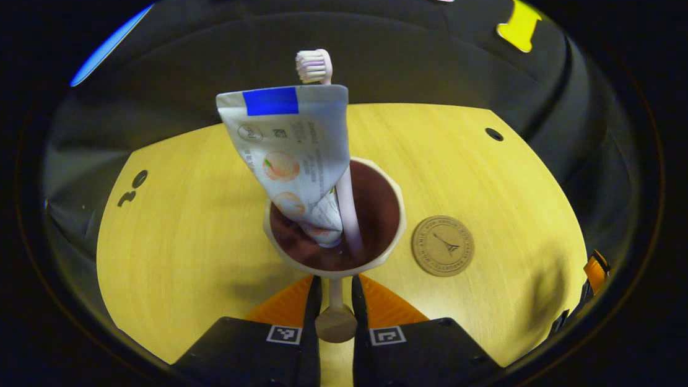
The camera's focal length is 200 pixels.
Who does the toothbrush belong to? Can't tell from the photo
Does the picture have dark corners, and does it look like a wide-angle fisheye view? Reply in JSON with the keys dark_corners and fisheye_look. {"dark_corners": true, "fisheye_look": true}
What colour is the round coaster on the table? Brown
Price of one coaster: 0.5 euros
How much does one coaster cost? One coaster costs 0.5 euros.
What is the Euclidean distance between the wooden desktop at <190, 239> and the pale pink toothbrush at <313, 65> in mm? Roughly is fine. 281
